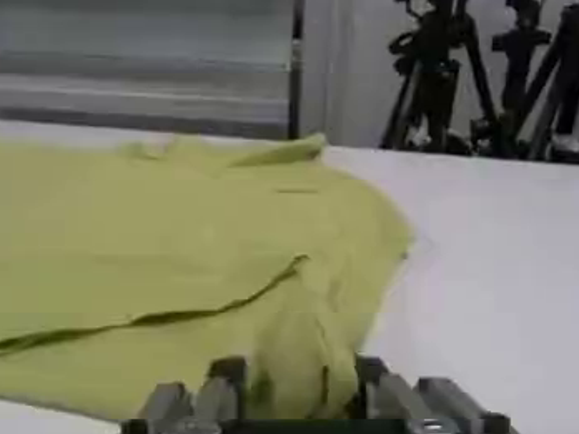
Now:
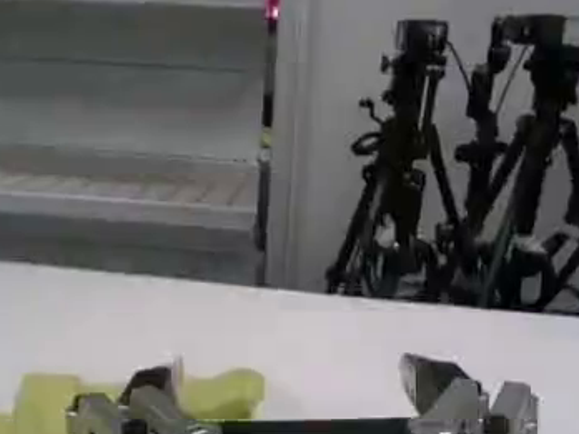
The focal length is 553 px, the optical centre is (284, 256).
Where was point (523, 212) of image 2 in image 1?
[563, 106]
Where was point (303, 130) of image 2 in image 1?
[342, 34]
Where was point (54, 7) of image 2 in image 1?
out of view
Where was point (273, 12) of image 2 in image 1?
out of view
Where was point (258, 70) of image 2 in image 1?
out of view
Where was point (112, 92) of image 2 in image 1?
out of view
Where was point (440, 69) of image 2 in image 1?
out of view
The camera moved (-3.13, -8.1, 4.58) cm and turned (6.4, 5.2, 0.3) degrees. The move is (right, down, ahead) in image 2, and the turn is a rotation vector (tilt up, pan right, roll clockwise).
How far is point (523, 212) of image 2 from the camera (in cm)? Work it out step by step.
Same point in image 1: (563, 106)
Lens distortion: small
With the camera's turn undone = (563, 106) rotated by (-6.4, -5.2, -0.3) degrees = (497, 174)
Parallax in y = 174 - 212 = -38 px
Pixels from centre = 174 - 256 = -82 px
Depth = (focal length × move down - pixels from centre × move ahead) / parallax = (553 × (-8.1) - (-82) × 4.58) / (-38) = (-4479.3 - (-375.56)) / (-38) = -4103.74 / (-38) = 108.0 cm
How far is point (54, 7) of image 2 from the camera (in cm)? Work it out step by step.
Same point in image 1: out of view, so can't triangulate
Depth by eye ≈ 122.2 cm
